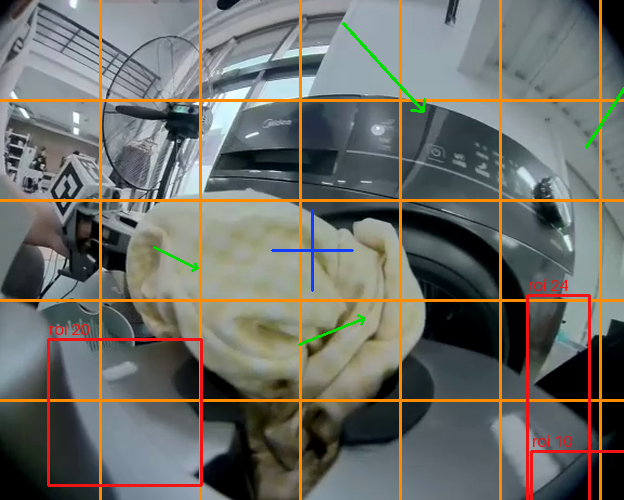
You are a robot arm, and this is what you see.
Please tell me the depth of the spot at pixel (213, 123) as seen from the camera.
155 centimeters.

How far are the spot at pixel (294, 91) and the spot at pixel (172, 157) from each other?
155 centimeters.

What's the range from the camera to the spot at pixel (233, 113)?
148 centimeters.

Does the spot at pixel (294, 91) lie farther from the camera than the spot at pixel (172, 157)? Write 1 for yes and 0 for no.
1

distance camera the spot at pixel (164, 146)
168 centimeters.

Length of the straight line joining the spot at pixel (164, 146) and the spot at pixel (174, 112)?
226 centimeters.

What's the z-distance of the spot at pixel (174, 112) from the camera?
44 centimeters.

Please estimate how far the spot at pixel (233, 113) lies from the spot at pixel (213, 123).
32 centimeters.

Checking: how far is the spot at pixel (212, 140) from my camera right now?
154 centimeters.

